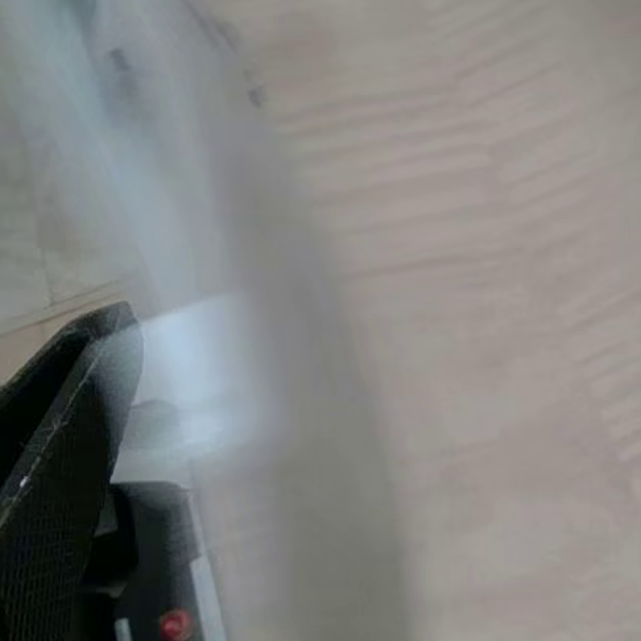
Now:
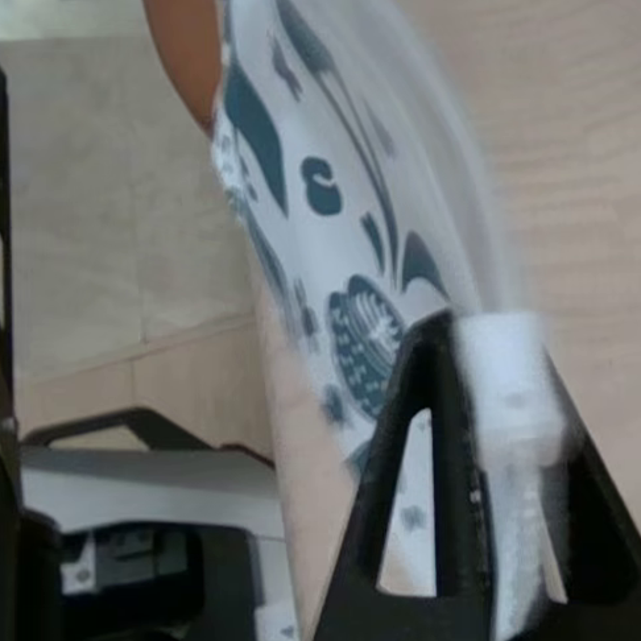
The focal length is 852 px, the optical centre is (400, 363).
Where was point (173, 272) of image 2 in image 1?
[75, 229]
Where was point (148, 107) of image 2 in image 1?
[31, 56]
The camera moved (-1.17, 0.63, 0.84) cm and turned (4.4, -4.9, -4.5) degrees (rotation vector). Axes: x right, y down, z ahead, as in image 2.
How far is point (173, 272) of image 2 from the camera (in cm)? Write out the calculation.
Same point in image 1: (75, 229)
Lens distortion: small
Without the rotation = (75, 229) rotated by (-4.4, 4.9, 4.5) degrees = (167, 277)
Disparity in x = 167 - 173 = -6 px, too small to triangulate
Estimated depth ≈ 132.1 cm
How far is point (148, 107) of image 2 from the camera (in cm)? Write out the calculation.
Same point in image 1: (31, 56)
Lens distortion: small
Without the rotation = (31, 56) rotated by (-4.4, 4.9, 4.5) degrees = (143, 113)
Disparity in y = 113 - 107 = 6 px, too small to triangulate
Estimated depth ≈ 151.0 cm
